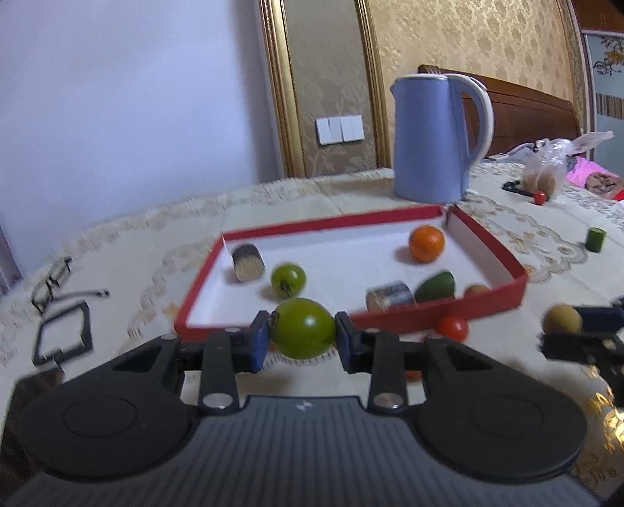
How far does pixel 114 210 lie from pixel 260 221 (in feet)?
2.374

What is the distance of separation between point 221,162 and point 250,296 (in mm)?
779

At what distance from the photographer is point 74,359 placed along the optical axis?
21.8 cm

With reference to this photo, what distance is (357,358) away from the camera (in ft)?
0.324

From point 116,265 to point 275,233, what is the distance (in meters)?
0.283

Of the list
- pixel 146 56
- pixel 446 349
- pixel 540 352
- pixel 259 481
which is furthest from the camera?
pixel 146 56

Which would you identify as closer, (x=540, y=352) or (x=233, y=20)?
(x=540, y=352)

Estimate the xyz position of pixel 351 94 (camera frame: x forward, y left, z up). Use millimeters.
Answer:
(913, -166, 536)

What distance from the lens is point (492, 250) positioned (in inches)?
10.58

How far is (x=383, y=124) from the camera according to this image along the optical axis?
3.216 ft

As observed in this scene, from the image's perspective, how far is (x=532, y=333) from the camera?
18.4 centimetres

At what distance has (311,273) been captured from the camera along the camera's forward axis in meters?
0.321

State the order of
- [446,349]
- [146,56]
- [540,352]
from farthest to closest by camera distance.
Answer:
[146,56]
[540,352]
[446,349]

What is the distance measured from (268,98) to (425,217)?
0.755 meters

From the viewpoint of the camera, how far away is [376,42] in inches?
33.35

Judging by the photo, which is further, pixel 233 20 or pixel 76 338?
pixel 233 20

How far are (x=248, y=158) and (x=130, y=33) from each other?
668 millimetres

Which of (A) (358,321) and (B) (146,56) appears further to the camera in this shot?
(B) (146,56)

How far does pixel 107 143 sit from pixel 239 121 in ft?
1.567

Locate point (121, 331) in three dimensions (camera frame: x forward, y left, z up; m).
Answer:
(0.260, 0.197, -0.091)

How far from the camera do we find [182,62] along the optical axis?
30.51 inches

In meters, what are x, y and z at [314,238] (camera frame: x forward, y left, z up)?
(0.377, -0.013, 0.010)

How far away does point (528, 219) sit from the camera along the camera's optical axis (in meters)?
0.366
